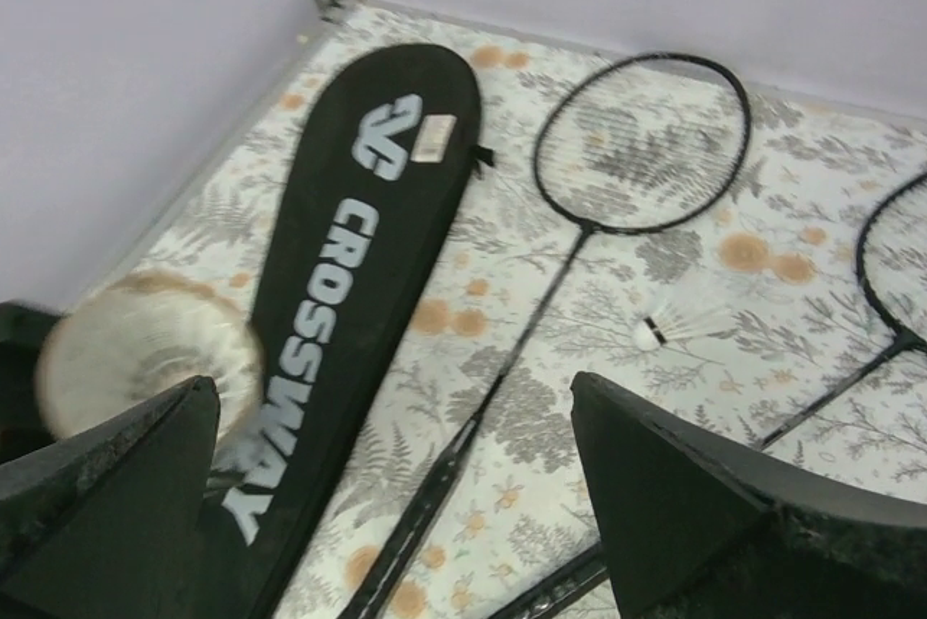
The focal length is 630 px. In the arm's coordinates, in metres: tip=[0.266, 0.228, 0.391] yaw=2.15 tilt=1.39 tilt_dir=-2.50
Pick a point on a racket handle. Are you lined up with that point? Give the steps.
Racket handle: at (580, 576)
Where the gripper would land if it went straight down: (550, 570)
Gap right in the image ≈ 0.022 m
Gap up in the image ≈ -0.006 m
Image right, in the arm's axes = (cos(yaw), sin(yaw)) = (cos(2.15), sin(2.15)) = (-0.547, 0.837)
Image up, in the arm's axes = (-sin(yaw), cos(yaw)) = (-0.837, -0.547)
Move = gap right × image right + gap up × image up = 0.022 × (-0.547, 0.837) + (-0.006) × (-0.837, -0.547) = (-0.007, 0.022) m
Goal = tip + move = (0.266, 0.228) + (-0.007, 0.022) = (0.259, 0.250) m
Length of the move = √((-0.007)² + 0.022²) = 0.023 m
Lined up (within 0.02 m)? 0.023 ≥ 0.02, so no
